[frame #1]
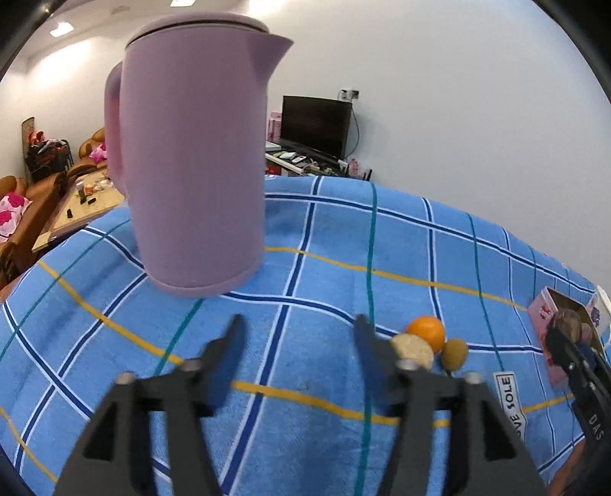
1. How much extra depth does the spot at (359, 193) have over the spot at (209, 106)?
Around 0.171 m.
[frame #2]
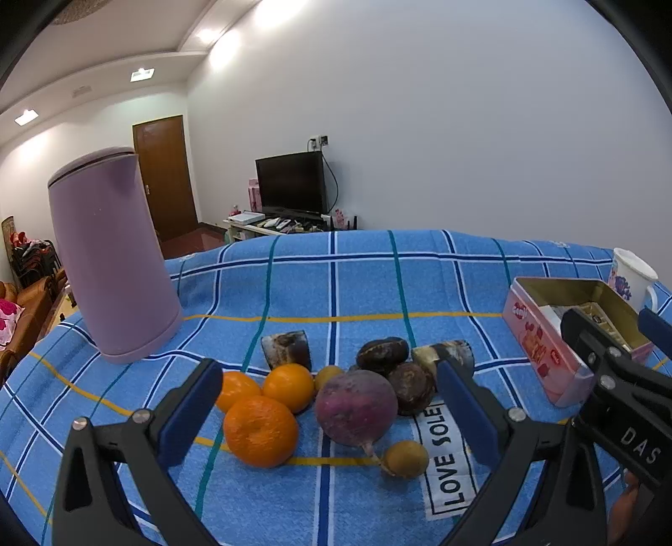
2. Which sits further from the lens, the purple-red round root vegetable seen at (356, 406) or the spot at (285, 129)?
The spot at (285, 129).
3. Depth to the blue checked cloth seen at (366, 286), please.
Around 0.296 m.
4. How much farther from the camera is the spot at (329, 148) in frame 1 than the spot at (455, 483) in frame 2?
1.492 m.
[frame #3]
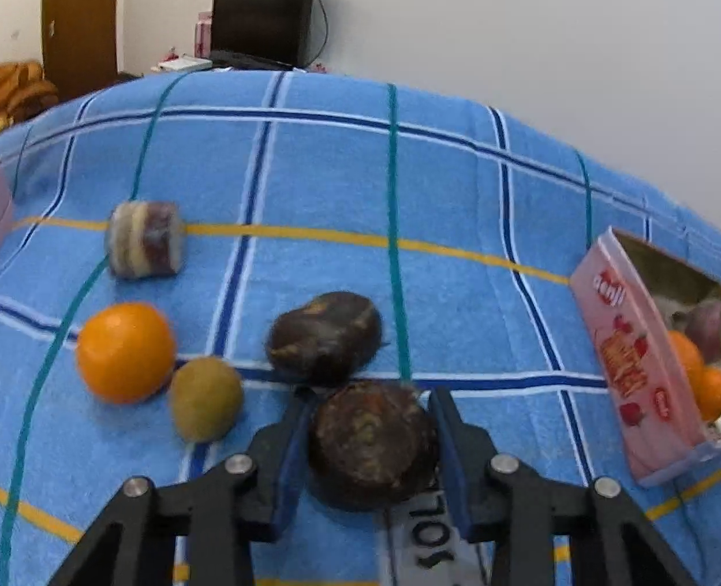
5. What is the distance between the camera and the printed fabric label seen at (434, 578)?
Around 0.086 m.
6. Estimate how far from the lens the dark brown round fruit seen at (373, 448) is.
Around 0.093 m.
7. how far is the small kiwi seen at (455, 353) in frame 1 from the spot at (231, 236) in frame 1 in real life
Around 0.212 m.
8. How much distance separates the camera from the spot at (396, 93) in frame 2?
Around 1.117 m.
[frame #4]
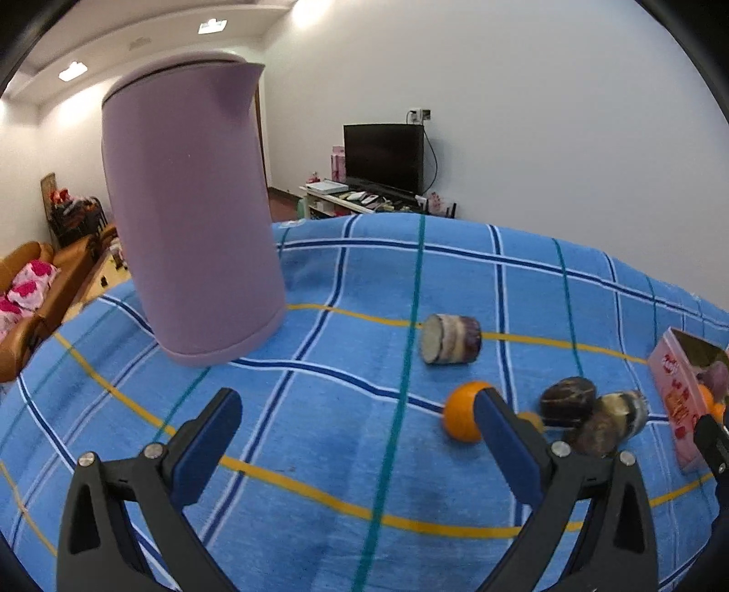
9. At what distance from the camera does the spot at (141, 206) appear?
Around 0.129 m.
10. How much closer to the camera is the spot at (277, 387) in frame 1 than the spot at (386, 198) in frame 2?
1.352 m.
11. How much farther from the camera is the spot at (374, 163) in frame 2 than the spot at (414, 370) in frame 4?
1.244 m.
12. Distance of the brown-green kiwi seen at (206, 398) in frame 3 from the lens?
Around 0.102 m.
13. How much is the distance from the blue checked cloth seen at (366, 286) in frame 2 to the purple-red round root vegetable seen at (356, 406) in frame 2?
Around 0.177 m.
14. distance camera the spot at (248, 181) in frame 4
Around 0.172 m.
